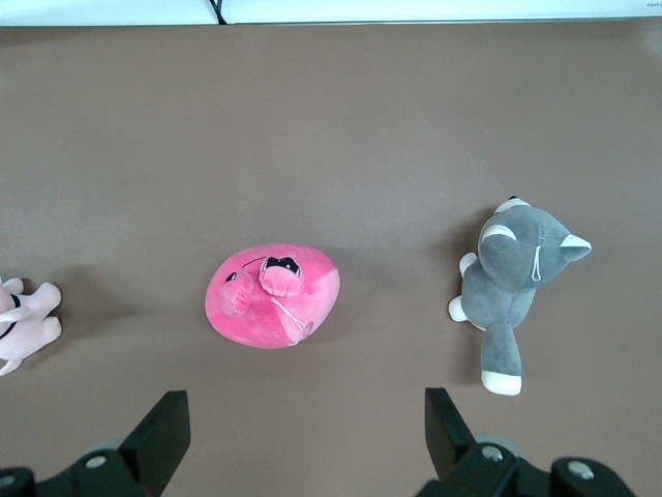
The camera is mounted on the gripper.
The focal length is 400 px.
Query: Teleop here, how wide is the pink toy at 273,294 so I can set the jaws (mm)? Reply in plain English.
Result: The span of the pink toy at 273,294 from edge to edge is 179 mm.
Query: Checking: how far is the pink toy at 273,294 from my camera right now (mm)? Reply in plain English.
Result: The distance from the camera to the pink toy at 273,294 is 473 mm.
